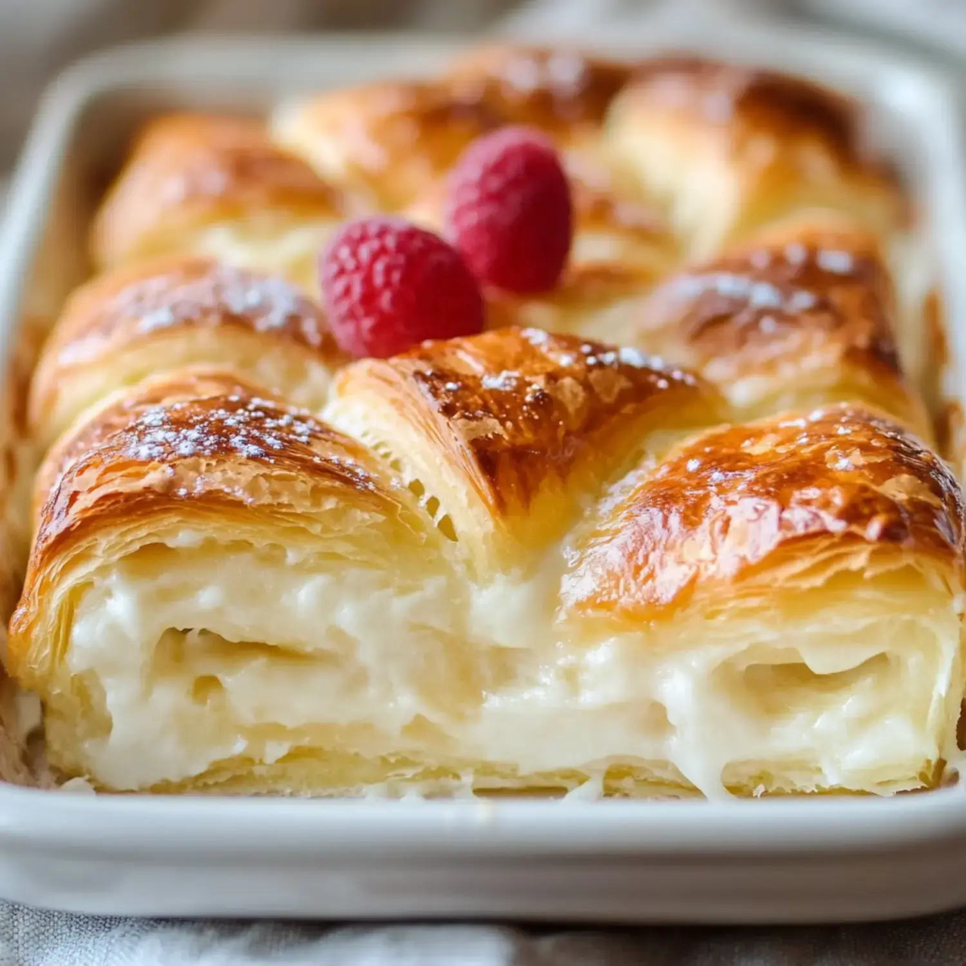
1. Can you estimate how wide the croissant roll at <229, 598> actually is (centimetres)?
5.4 cm.
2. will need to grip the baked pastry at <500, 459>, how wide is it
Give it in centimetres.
11.6 cm.
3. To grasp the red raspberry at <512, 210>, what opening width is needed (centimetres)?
1.8 cm.
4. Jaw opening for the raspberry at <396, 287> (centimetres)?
1.9 cm.
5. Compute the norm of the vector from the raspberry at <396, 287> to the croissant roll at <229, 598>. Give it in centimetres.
5.1 cm.
